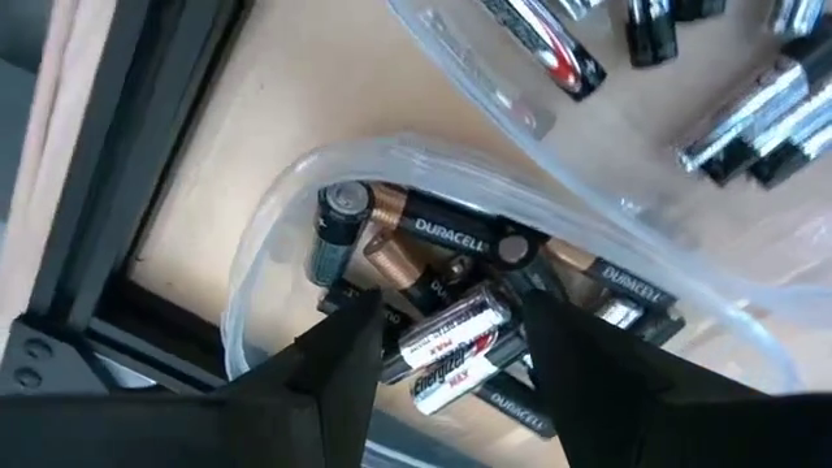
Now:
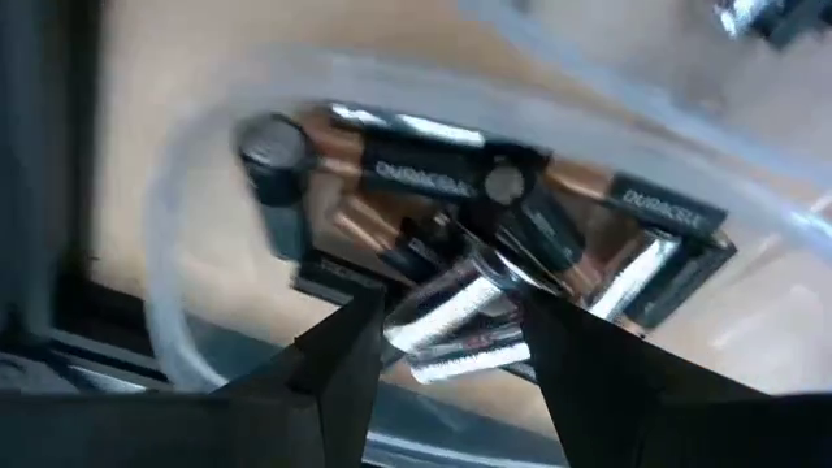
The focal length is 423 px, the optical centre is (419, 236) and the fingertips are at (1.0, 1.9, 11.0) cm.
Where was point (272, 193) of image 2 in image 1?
[335, 233]
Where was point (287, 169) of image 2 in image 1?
[353, 216]
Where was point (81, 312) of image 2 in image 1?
[118, 306]
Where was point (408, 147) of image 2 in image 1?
[444, 211]
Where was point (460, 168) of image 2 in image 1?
[481, 232]
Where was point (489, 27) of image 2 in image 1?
[511, 142]
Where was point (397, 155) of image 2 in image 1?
[434, 216]
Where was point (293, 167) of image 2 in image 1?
[356, 215]
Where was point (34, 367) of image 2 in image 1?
[62, 349]
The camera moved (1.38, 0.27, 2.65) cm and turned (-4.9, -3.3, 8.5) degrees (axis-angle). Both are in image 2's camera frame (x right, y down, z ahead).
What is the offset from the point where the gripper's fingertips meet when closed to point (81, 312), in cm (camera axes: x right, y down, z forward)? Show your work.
Match in image 1: (118, 306)
Lens distortion: small
Corrected for the turn = (118, 306) rotated by (4.9, 3.3, -8.5) degrees = (167, 307)
Disparity in x = 167 - 81 = 86 px
Pixels from centre = 167 - 419 = -252 px
Depth = (focal length · move right - pixels from centre · move ahead) / disparity = (423 · 1.38 - (-252) · 2.65) / 86 = (583.74 - (-667.8)) / 86 = 1251.54 / 86 = 14.6 cm
Right of the camera ≈ -11.9 cm
Down from the camera ≈ 2.6 cm
Offset = (right, down, depth) - fingertips = (-11.9, 2.6, 14.6) - (1.0, 1.9, 11.0) = (-12.9, 0.7, 3.6) cm
If I closed now, would that point be between the fingertips? no
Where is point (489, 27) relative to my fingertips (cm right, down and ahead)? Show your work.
Match in image 1: (511, 142)
Lens distortion: small
Corrected for the turn = (511, 142) rotated by (4.9, 3.3, -8.5) degrees = (521, 87)
Disparity in y = 87 - 27 = 60 px
Pixels from centre = 87 - 236 = -149 px
Depth = (focal length · move down - pixels from centre · move ahead) / disparity = (423 · 0.27 - (-149) · 2.65) / 60 = (114.21 - (-394.85)) / 60 = 509.06 / 60 = 8.5 cm
Right of the camera = (x - centre x) · depth / focal length = (489 - 419) · 8.5 / 423 = 1.4 cm
Down from the camera = (y - centre y) · depth / focal length = (27 - 236) · 8.5 / 423 = -4.2 cm
Offset = (right, down, depth) - fingertips = (1.4, -4.2, 8.5) - (1.0, 1.9, 11.0) = (0.4, -6.1, -2.5) cm
If I closed now, would that point be between the fingertips? no
